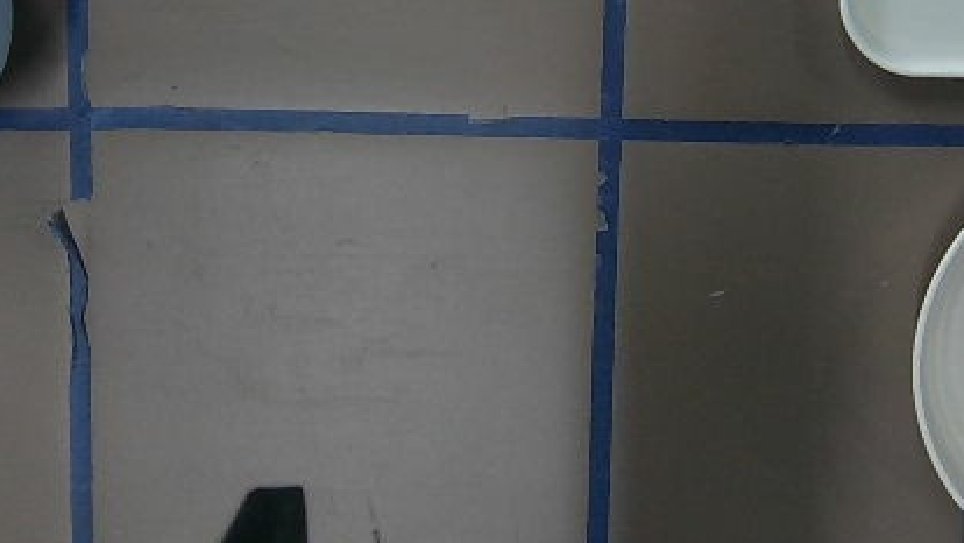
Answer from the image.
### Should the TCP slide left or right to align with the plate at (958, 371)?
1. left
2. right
2

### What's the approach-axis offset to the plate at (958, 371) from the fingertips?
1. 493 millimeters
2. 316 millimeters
2

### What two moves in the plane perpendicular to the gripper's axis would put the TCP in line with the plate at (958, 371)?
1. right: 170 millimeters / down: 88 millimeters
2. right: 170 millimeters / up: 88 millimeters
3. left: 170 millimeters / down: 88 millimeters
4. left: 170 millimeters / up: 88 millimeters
1

